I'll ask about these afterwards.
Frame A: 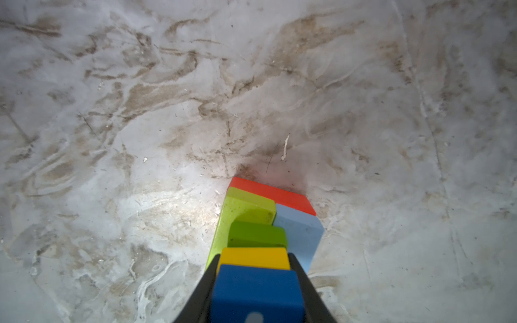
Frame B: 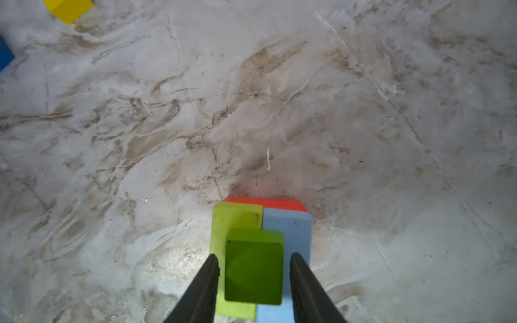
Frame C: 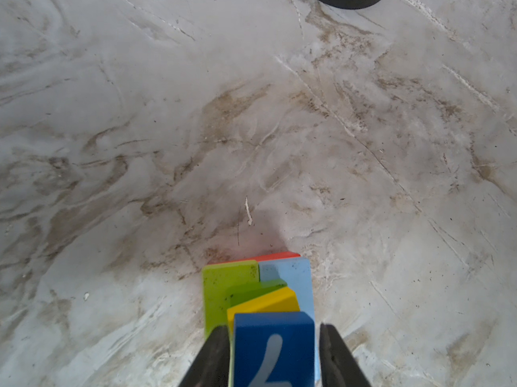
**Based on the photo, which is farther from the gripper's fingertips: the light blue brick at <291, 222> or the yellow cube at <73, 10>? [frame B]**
yellow cube

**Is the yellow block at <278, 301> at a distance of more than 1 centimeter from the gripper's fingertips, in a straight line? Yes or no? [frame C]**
Yes.

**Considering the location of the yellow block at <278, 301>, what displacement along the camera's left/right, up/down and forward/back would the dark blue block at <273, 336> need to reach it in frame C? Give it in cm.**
0.2 to the right, 0.5 up, 1.8 forward

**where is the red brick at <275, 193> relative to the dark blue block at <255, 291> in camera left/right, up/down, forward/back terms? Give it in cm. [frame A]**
1.5 to the right, 2.0 up, 6.9 forward

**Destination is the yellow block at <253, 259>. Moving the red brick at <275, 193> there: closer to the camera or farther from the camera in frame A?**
closer

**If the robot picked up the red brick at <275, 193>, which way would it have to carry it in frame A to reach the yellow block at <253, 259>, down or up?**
down

